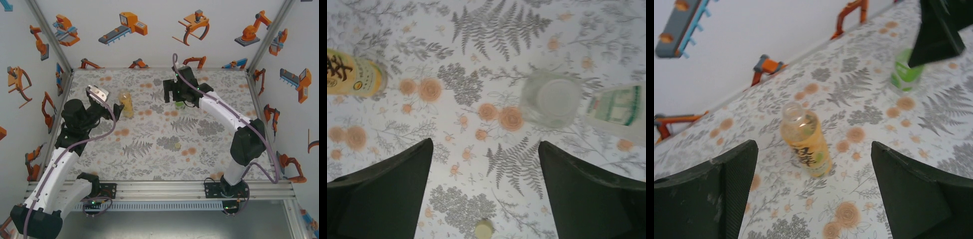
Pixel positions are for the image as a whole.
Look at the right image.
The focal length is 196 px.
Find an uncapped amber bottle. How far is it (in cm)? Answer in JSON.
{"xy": [805, 145], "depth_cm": 29.0}
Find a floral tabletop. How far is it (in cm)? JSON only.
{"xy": [853, 209], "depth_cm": 37.2}
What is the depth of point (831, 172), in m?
0.42
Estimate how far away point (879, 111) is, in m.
0.48
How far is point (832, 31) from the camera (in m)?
0.68
